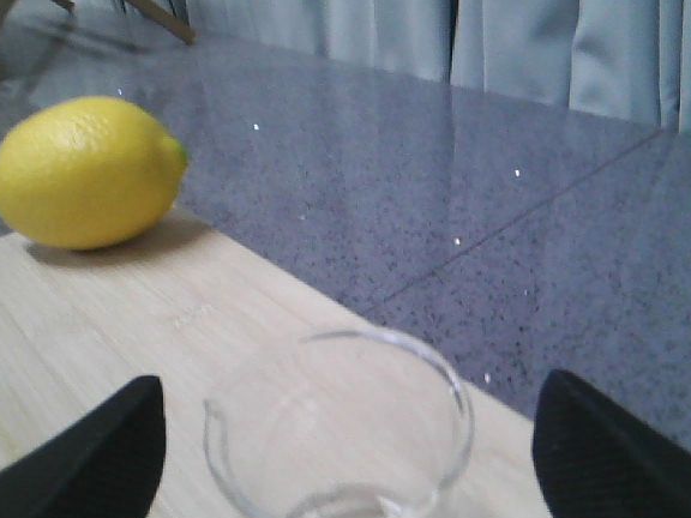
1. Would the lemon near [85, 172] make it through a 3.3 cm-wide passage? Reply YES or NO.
NO
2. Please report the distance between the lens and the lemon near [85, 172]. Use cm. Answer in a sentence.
It's about 24.3 cm away.
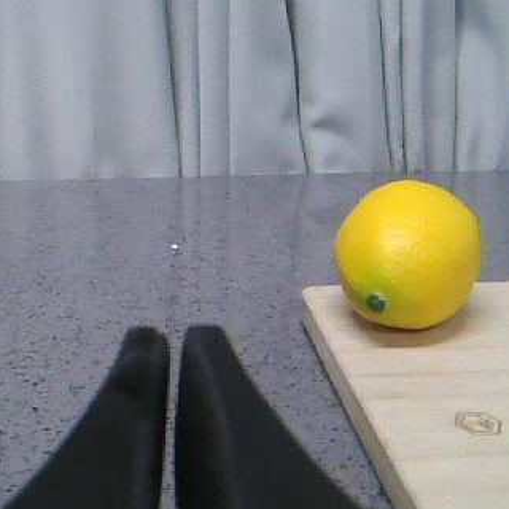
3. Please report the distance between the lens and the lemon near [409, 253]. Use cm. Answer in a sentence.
It's about 35.0 cm away.
